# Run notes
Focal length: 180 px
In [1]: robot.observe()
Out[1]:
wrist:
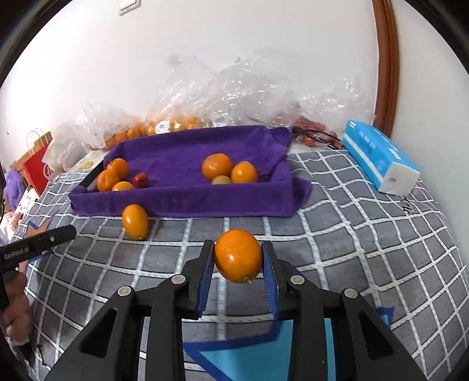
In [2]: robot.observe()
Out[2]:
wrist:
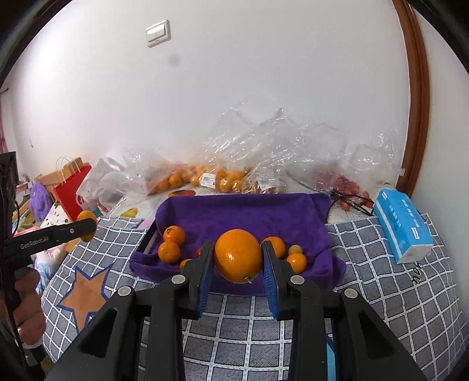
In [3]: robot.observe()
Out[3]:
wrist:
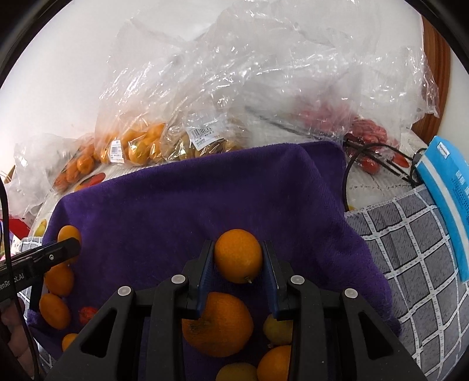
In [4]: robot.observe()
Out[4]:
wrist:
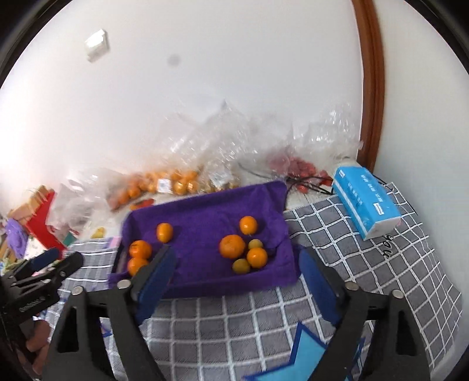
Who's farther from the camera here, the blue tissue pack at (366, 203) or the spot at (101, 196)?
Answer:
spot at (101, 196)
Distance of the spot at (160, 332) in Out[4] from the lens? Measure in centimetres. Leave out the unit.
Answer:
20.5
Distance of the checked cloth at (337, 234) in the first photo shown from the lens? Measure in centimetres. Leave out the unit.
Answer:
15.8
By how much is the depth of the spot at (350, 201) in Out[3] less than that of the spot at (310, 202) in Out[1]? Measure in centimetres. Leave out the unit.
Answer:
5.5
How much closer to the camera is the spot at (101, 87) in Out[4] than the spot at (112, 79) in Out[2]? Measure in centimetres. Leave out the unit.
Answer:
9.4
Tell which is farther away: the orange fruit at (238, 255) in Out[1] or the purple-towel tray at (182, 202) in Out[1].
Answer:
purple-towel tray
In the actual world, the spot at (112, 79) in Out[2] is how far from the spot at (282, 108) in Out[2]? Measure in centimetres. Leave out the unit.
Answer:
63.3
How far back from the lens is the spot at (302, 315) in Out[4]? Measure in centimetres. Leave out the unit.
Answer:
20.5
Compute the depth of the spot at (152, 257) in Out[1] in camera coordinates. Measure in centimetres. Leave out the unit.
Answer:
16.0
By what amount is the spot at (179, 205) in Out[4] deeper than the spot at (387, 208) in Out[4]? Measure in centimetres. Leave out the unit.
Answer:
15.1
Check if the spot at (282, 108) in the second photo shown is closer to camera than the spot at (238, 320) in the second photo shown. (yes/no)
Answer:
No.
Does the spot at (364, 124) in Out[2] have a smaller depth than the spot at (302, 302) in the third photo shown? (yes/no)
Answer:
No.
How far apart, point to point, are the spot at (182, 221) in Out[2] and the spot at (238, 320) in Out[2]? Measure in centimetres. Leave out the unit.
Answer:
25.1
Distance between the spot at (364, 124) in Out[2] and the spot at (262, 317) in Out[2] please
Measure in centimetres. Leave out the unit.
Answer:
54.2
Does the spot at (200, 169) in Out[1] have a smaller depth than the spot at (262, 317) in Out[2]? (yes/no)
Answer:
No.
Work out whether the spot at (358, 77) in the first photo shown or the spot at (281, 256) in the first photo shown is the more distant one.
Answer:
spot at (358, 77) in the first photo shown
